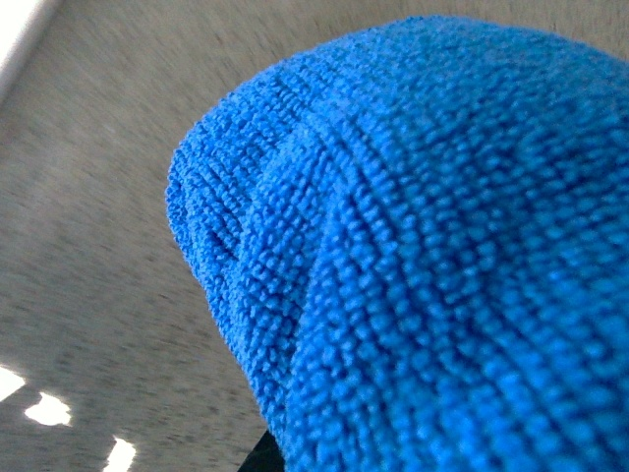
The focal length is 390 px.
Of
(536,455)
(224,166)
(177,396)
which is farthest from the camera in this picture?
(177,396)

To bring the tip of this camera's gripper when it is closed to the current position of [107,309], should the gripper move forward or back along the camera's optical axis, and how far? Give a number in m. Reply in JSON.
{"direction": "forward", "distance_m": 0.082}

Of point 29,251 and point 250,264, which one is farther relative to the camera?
point 29,251

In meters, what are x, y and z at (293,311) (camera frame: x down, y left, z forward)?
(0.012, 0.004, 0.067)

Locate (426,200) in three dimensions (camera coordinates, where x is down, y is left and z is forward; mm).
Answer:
(-6, -16, 55)

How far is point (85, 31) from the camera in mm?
204

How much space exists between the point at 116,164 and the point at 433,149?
0.583ft

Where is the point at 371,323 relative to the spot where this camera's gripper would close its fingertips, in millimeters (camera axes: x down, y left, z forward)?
(-11, 0, -46)

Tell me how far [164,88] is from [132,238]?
78 mm

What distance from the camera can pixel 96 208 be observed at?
188mm

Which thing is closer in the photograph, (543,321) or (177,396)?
(543,321)

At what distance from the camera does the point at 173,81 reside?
19.6 cm

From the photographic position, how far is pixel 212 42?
7.81 inches

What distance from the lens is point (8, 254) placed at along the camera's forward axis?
0.621ft

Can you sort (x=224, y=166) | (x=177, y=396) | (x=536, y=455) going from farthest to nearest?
1. (x=177, y=396)
2. (x=224, y=166)
3. (x=536, y=455)

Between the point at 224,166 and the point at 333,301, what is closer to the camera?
the point at 333,301

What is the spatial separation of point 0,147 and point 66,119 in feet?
0.122

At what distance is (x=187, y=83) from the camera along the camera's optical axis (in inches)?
7.71

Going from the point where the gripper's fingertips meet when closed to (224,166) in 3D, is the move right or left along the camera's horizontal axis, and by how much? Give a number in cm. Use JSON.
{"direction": "left", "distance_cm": 2.8}

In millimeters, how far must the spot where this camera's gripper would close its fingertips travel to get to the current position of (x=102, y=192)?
150

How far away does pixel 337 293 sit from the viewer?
0.197 ft

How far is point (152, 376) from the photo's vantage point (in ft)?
0.588

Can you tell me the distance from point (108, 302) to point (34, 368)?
0.046 meters

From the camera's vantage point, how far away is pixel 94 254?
0.185 m

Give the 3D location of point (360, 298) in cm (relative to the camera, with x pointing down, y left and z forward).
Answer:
(0.8, -0.7, 5.7)

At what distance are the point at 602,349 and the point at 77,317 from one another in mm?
202

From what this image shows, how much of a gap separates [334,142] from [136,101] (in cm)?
16.7
